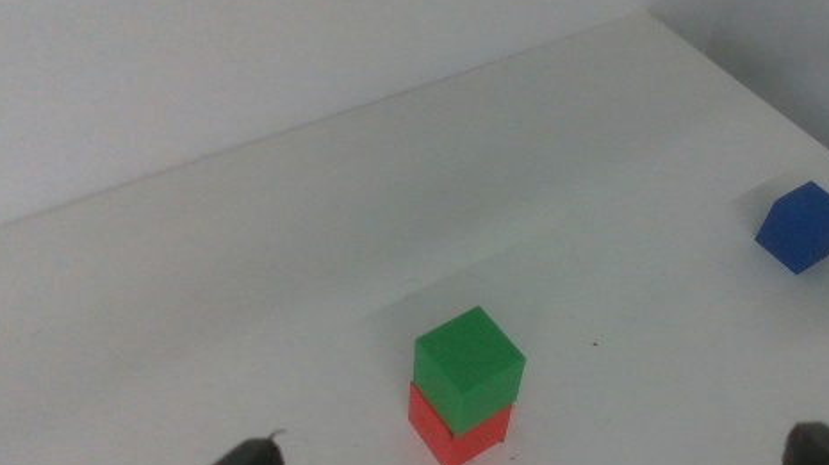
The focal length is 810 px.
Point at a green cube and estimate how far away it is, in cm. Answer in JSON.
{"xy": [466, 357], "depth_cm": 48.8}
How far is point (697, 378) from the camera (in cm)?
62.1
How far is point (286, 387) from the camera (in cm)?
58.1
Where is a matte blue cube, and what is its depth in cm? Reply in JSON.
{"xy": [806, 220], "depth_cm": 67.5}
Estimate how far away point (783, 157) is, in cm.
79.6
